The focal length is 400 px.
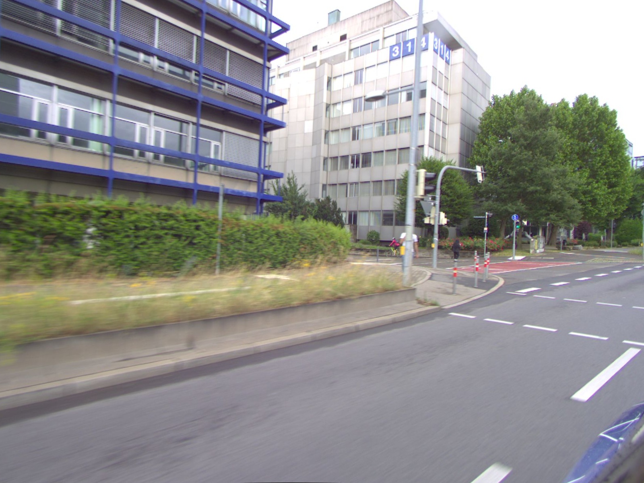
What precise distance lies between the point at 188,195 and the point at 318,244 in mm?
6291

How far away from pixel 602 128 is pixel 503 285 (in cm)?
3956

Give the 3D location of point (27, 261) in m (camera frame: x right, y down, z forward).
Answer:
(-7.15, 0.46, 9.21)

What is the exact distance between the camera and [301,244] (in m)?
15.9

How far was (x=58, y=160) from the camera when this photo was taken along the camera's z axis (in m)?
13.8

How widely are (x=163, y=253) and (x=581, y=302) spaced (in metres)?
10.8

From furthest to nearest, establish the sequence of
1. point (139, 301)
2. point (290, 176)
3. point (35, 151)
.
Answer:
point (290, 176)
point (35, 151)
point (139, 301)

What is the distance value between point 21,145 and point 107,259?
643 centimetres

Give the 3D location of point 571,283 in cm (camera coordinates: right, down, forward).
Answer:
(837, 137, 1419)

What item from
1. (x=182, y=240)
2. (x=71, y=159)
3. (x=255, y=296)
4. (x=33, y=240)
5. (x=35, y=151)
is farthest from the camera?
(x=71, y=159)

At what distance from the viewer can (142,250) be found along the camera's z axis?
35.6ft

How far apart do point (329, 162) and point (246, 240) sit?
127 feet

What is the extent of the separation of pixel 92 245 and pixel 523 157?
35.5 meters

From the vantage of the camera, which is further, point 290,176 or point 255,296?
point 290,176

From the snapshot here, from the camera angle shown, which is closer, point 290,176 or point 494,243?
point 494,243

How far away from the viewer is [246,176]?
19967mm

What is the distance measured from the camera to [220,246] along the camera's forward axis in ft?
42.4

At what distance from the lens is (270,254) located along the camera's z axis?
47.4 feet

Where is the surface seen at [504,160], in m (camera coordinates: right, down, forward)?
(16.67, -7.18, 38.14)

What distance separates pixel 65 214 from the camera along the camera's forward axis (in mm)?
9582

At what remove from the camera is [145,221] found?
35.8 feet

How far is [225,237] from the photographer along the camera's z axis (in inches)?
508

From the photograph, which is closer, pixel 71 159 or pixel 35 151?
pixel 35 151
